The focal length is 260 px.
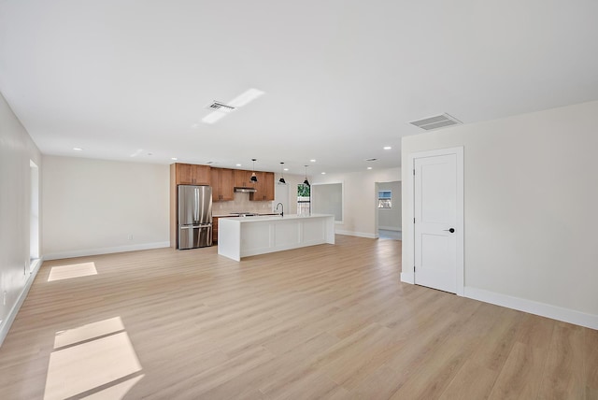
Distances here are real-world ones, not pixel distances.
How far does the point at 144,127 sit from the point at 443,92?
3.85 meters

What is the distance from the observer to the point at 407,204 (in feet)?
14.0

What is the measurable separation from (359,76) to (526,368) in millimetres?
2816

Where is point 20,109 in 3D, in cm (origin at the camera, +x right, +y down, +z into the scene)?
(-323, -104, 300)

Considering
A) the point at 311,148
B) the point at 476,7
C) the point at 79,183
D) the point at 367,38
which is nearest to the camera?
the point at 476,7

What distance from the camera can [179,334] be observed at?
2652 millimetres

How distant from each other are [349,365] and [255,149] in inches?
166

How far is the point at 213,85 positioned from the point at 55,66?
1.20 metres

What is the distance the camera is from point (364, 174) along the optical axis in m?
9.49

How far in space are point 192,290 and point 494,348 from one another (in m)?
3.74

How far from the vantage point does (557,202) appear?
3021 millimetres

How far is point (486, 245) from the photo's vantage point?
3.51 meters

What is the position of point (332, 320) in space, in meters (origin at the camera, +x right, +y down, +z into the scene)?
(0.38, 1.37, 2.95)

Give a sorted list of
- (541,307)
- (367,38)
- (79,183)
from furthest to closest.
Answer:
(79,183)
(541,307)
(367,38)

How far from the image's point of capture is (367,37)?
171 centimetres

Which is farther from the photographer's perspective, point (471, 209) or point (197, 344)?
point (471, 209)

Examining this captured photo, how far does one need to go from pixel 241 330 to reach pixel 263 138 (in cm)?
298

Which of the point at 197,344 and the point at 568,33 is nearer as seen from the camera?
the point at 568,33

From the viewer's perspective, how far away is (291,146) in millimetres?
5109

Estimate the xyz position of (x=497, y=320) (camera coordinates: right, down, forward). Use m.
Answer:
(2.28, 1.38, 2.98)

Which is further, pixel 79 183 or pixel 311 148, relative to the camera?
pixel 79 183

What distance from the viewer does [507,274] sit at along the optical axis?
11.0ft

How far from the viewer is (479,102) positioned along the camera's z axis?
283cm
